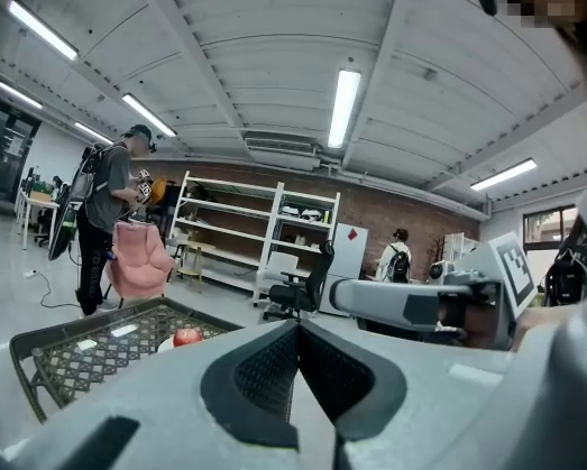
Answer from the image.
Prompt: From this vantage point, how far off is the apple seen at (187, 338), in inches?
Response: 14.3 inches.

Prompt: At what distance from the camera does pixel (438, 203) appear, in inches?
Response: 124.9 inches.

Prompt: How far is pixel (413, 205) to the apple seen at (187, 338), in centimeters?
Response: 431.2 centimeters.

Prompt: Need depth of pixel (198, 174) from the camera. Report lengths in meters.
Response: 3.878 meters.

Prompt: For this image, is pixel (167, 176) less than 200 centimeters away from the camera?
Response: No.

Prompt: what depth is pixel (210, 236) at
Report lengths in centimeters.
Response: 355.6 centimeters.

